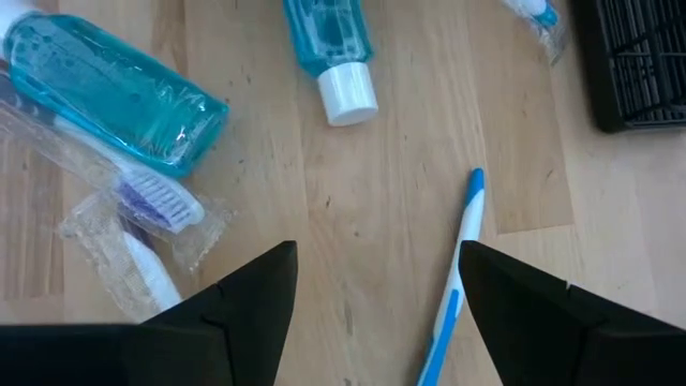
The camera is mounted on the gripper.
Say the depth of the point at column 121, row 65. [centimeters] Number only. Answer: 12.6
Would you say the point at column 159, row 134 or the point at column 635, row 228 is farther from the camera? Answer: point at column 635, row 228
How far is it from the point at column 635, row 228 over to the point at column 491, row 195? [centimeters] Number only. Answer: 9.2
